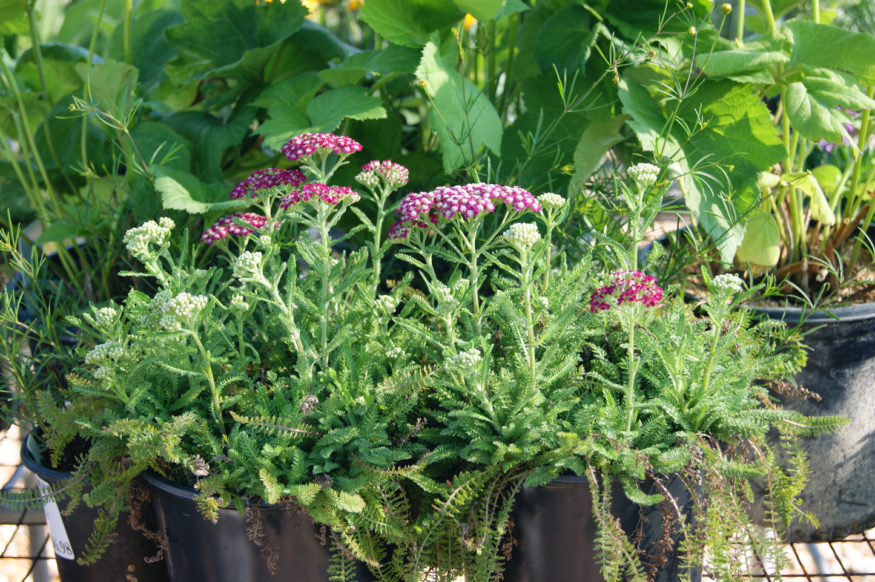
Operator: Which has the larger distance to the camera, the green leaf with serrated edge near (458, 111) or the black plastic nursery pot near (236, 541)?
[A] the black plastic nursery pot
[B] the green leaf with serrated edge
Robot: [B] the green leaf with serrated edge
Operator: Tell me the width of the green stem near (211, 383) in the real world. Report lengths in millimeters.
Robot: 4 mm
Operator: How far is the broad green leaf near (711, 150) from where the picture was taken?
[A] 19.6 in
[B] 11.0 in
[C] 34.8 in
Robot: [C] 34.8 in
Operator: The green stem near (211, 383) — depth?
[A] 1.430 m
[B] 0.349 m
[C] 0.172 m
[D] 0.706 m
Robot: [D] 0.706 m
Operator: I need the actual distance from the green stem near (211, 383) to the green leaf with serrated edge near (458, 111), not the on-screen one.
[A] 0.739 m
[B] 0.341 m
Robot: [B] 0.341 m
